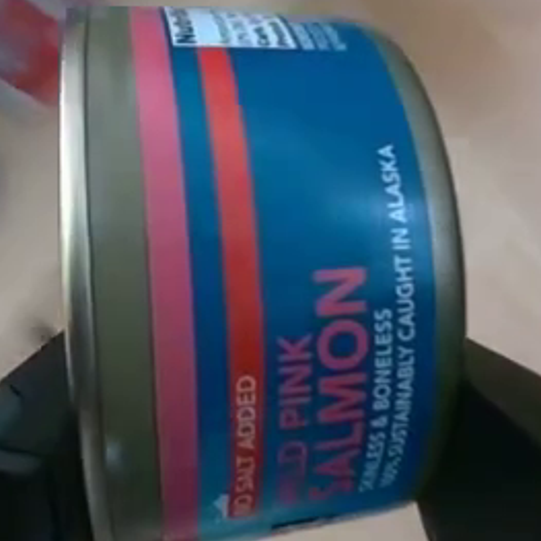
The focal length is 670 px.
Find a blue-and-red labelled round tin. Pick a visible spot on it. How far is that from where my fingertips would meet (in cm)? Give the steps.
Where the fingertips would meet: pixel (274, 329), depth ≈ 10.9 cm
Blue-and-red labelled round tin: pixel (262, 239), depth ≈ 6.7 cm
Ahead = object depth - fingertip depth = 6.7 - 10.9 = -4.2 cm
Right of the fingertips ≈ -0.5 cm
Down from the fingertips ≈ -1.6 cm
Straight-line distance = √(ahead² + right² + down²) = √((-4.2)² + (-0.5)² + (-1.6)²) = 4.5 cm
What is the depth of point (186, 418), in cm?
6.6
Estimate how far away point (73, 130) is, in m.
0.069
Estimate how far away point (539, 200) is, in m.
0.342
